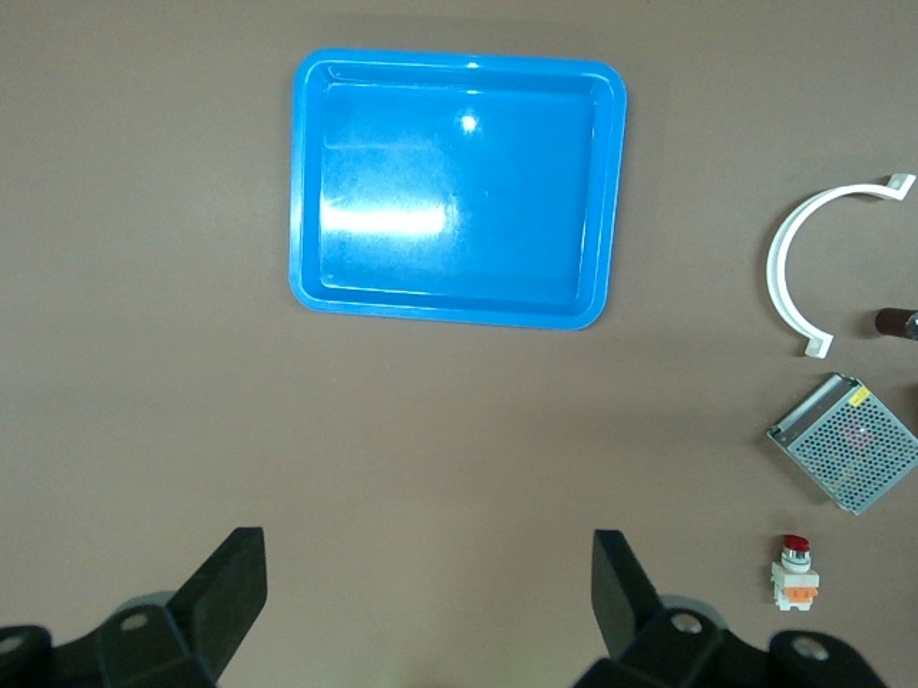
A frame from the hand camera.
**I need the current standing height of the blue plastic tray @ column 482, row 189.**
3.1 cm

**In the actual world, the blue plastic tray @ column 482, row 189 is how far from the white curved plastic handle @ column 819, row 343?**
38.7 cm

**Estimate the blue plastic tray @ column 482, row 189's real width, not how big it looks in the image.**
33.1 cm

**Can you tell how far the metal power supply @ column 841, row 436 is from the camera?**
57.2 cm

